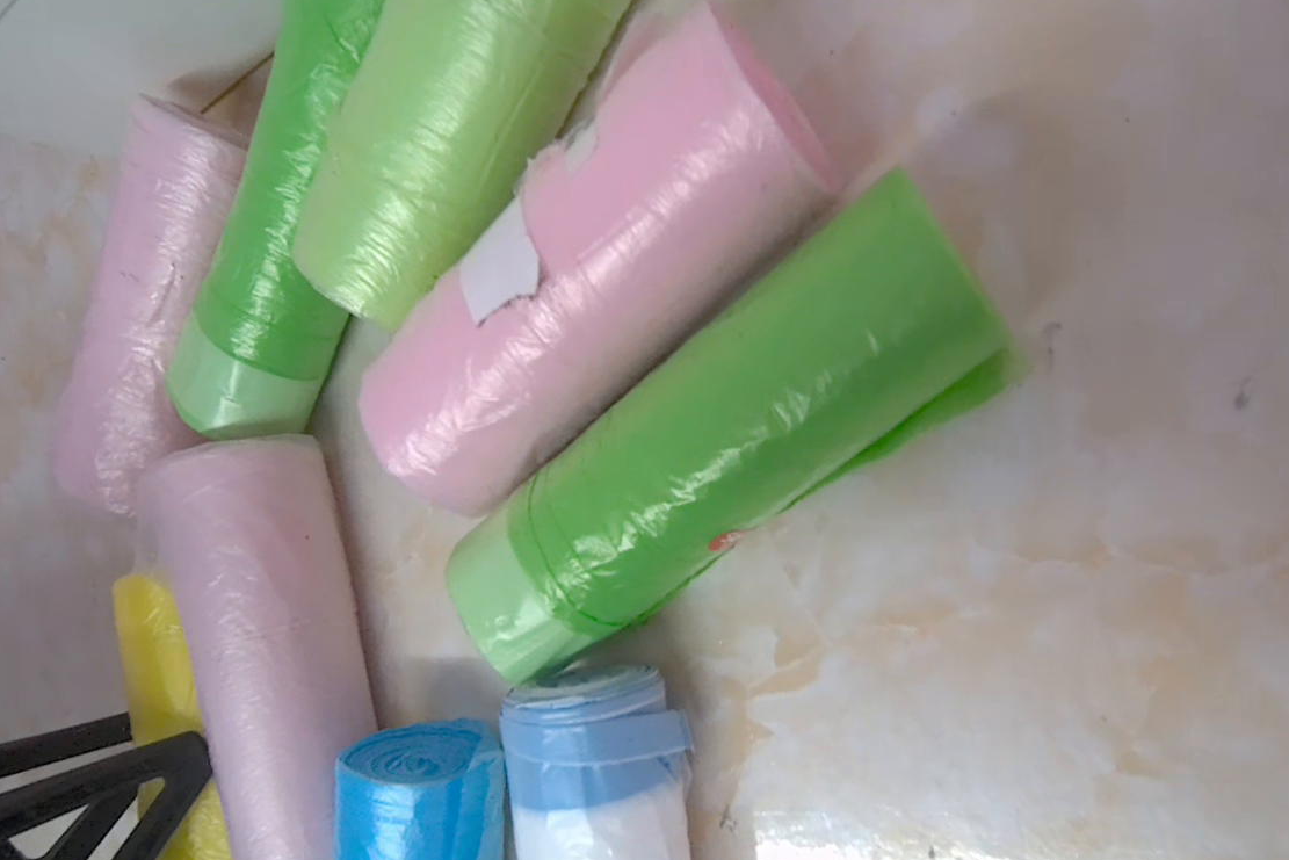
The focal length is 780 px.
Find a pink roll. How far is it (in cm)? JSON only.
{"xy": [122, 425], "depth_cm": 27.2}
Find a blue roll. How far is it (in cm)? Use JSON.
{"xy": [415, 778], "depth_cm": 23.0}
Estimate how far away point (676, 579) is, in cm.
19.4
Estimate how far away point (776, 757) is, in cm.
21.2
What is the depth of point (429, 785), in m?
0.23
